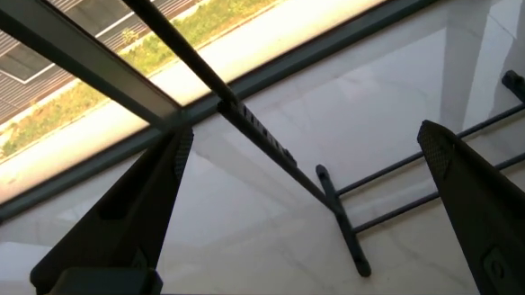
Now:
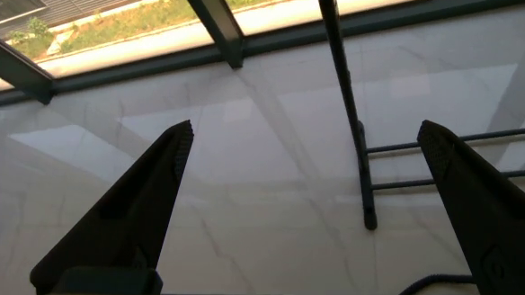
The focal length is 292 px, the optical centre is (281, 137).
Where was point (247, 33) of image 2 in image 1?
[184, 103]
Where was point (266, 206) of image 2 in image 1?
[256, 286]
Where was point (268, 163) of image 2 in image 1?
[244, 238]
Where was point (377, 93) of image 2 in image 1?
[327, 129]
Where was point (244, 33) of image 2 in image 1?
[181, 104]
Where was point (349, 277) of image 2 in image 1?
out of view
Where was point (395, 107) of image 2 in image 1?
[348, 139]
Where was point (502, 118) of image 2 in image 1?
[447, 122]
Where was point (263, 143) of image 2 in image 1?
[233, 218]
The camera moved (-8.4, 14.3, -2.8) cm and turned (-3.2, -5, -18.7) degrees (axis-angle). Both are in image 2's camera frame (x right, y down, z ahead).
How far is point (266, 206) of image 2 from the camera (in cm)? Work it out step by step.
In image 1: (256, 286)
Lens distortion: small
With the camera's turn undone = (256, 286) rotated by (3.2, 5, 18.7) degrees = (239, 254)
Shift in y = 254 − 206 = 48 px
Pixels from centre = 254 − 137 = 117 px
Depth = (focal length × move down − pixels from centre × move ahead) ÷ shift = (292 × 14.3 − 117 × (-2.8)) ÷ 48 = (4175.6 − (-327.6)) ÷ 48 = 4503.2 ÷ 48 = 93.8 cm
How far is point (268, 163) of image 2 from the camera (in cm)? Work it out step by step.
In image 1: (244, 238)
Lens distortion: small
With the camera's turn undone = (244, 238) rotated by (3.2, 5, 18.7) degrees = (243, 207)
Shift in y = 207 − 163 = 44 px
Pixels from centre = 207 − 137 = 70 px
Depth = (focal length × move down − pixels from centre × move ahead) ÷ shift = (292 × 14.3 − 70 × (-2.8)) ÷ 44 = (4175.6 − (-196)) ÷ 44 = 4371.6 ÷ 44 = 99.4 cm
